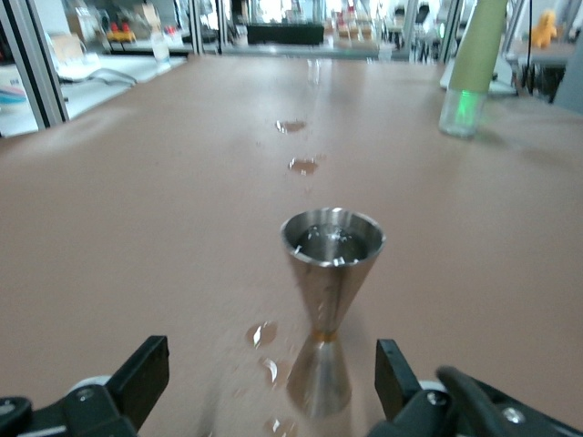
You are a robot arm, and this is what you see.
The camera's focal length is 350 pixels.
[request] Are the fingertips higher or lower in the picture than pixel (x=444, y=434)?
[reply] higher
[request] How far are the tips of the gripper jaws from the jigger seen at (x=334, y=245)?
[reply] approximately 6.1 centimeters
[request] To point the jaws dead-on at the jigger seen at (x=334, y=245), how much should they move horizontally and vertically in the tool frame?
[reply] 3.1 centimeters to the right and 4.9 centimeters up
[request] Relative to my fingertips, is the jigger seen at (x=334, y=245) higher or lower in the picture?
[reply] higher
